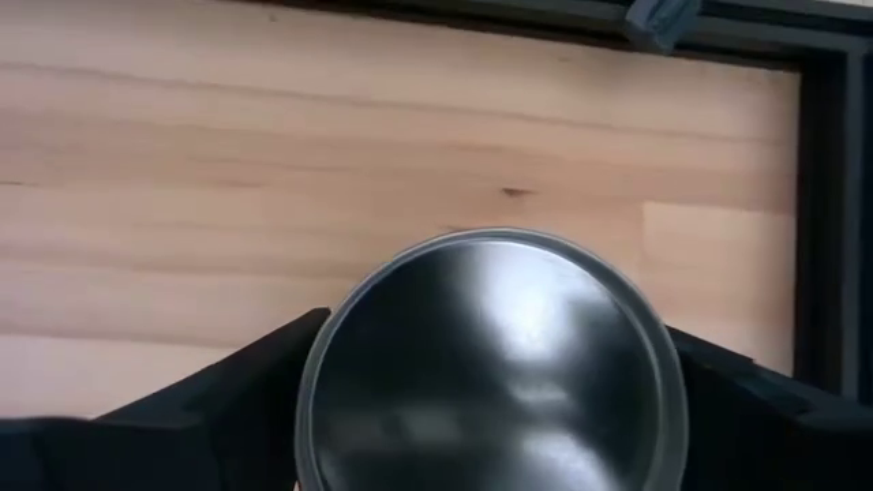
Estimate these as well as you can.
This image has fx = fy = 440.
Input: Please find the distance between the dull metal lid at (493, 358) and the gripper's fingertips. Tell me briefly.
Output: 1.0 inches from the fingertips.
